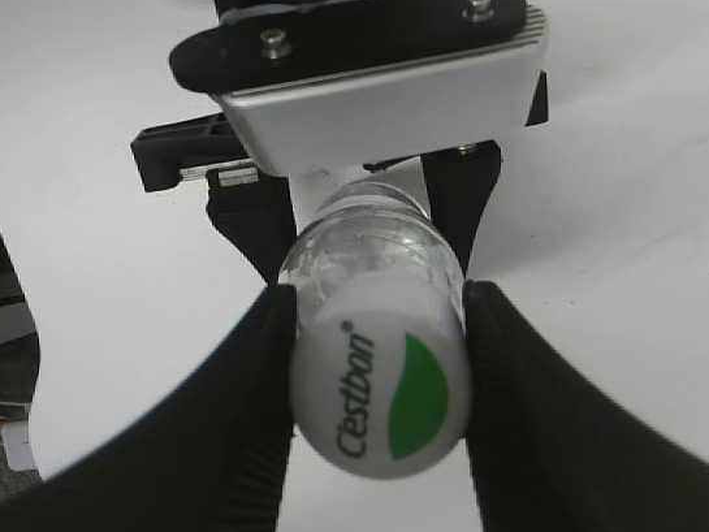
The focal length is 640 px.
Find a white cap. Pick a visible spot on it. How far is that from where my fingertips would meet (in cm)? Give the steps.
Where the fingertips would meet: at (381, 335), depth ≈ 12.1 cm
White cap: at (380, 390), depth ≈ 10.1 cm
Ahead = object depth - fingertip depth = 10.1 - 12.1 = -2.0 cm
Right of the fingertips ≈ 0.0 cm
Down from the fingertips ≈ 0.4 cm
Distance = √(ahead² + right² + down²) = √((-2.0)² + 0.0² + 0.4²) = 2.0 cm
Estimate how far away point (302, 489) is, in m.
0.307
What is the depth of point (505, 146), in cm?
28.9
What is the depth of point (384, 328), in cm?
10.1
